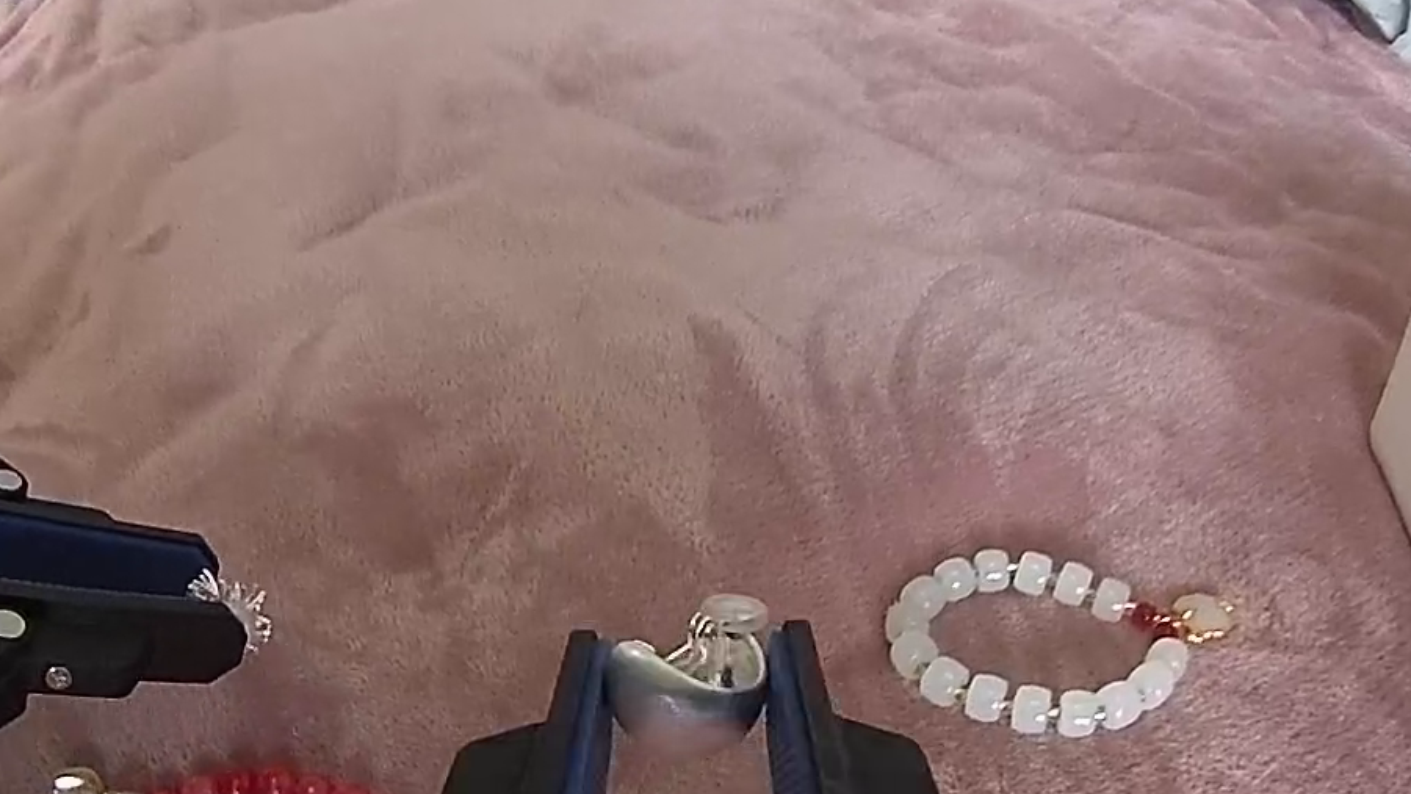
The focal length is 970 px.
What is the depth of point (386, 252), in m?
0.33
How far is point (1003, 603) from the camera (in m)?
0.22
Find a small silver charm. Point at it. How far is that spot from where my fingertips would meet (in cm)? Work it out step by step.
Where the fingertips would meet: at (700, 675), depth ≈ 12.9 cm
Small silver charm: at (697, 699), depth ≈ 11.0 cm
Ahead = object depth - fingertip depth = 11.0 - 12.9 = -1.9 cm
Right of the fingertips ≈ -0.1 cm
Down from the fingertips ≈ -0.2 cm
Straight-line distance = √(ahead² + right² + down²) = √((-1.9)² + (-0.1)² + (-0.2)²) = 1.9 cm
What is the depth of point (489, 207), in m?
0.35
